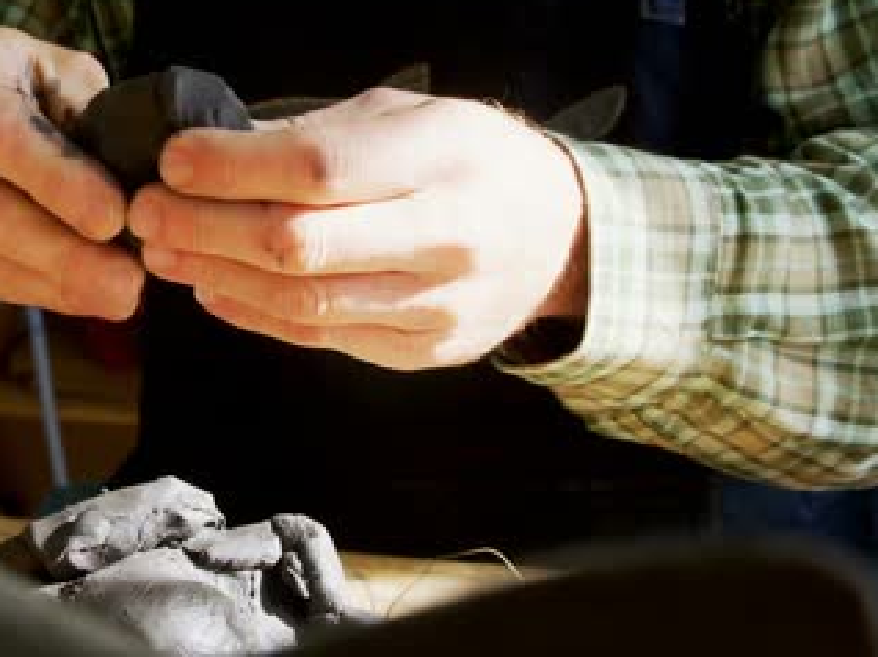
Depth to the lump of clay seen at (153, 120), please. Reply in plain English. 835mm.
